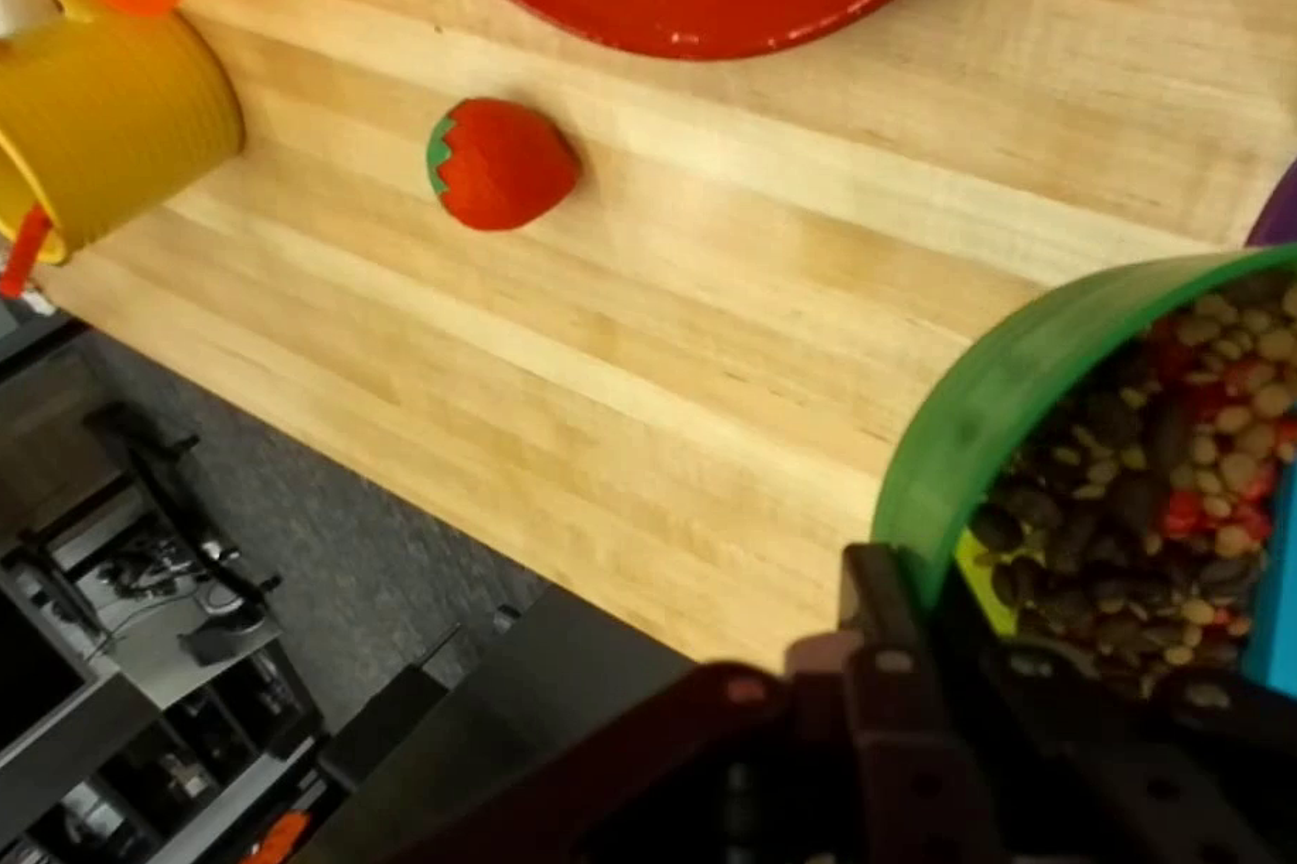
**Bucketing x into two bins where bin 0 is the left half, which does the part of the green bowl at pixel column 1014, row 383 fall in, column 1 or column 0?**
column 1

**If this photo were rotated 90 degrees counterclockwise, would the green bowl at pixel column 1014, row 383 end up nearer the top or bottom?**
top

